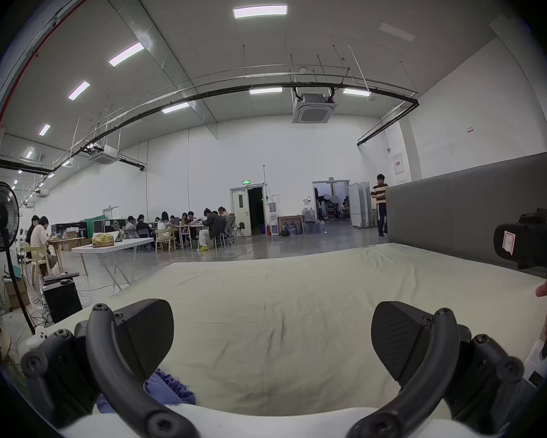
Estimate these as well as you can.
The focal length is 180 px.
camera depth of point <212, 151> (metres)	7.31
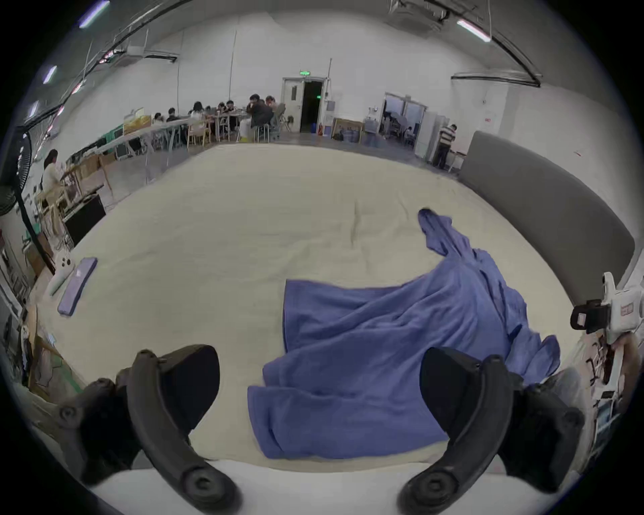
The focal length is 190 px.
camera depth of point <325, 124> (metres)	5.56
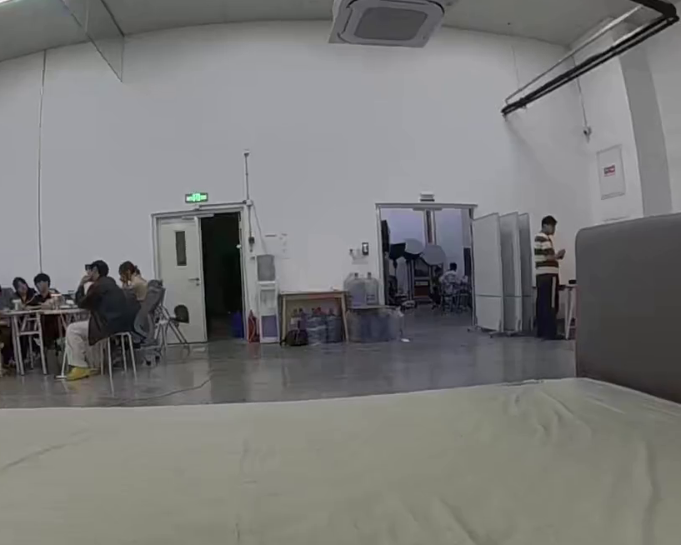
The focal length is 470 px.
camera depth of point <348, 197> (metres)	7.57
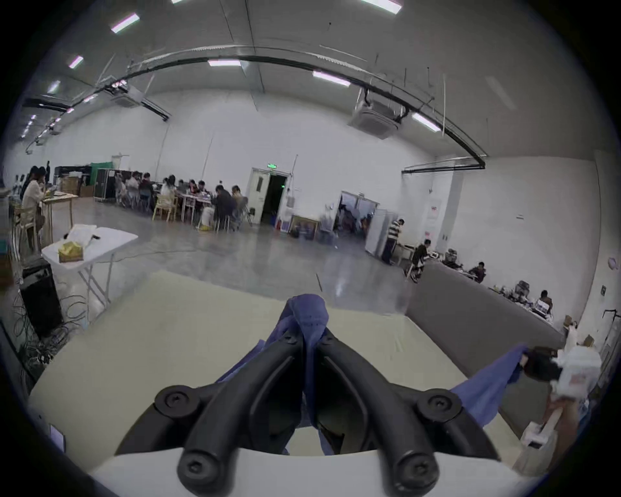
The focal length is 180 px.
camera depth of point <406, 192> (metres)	7.27
